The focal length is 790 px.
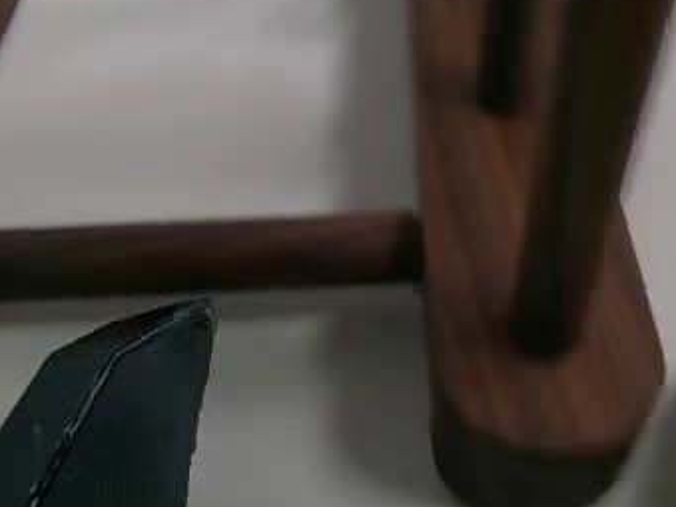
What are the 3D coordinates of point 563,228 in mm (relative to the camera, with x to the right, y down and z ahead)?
(20, -2, 69)

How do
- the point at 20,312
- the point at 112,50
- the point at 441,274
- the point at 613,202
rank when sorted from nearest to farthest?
the point at 613,202, the point at 441,274, the point at 20,312, the point at 112,50

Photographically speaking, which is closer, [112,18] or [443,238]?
[443,238]

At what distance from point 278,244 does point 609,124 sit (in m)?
0.06

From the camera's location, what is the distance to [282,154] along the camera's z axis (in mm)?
127

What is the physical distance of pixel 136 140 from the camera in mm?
133

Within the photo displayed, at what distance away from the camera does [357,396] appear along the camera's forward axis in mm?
100

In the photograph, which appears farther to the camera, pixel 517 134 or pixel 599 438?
pixel 517 134

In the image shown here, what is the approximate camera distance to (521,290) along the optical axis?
8.0cm

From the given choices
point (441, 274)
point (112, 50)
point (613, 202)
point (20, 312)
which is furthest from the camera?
point (112, 50)

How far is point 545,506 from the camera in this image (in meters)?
0.09

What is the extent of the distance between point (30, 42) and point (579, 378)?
0.12 metres

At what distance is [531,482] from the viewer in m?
0.08

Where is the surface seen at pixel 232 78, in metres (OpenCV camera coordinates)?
(-0.018, -0.031, 0.141)

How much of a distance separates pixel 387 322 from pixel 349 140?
35 mm

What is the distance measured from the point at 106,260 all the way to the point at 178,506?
3.5 centimetres

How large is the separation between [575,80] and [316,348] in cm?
5.6

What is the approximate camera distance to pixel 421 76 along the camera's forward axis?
0.355ft

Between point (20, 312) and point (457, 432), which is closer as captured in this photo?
point (457, 432)

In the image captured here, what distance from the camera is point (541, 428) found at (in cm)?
7.8

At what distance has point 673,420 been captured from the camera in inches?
3.73

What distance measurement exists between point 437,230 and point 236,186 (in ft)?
0.14

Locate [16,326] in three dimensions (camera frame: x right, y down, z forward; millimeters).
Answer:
(-43, 10, 111)
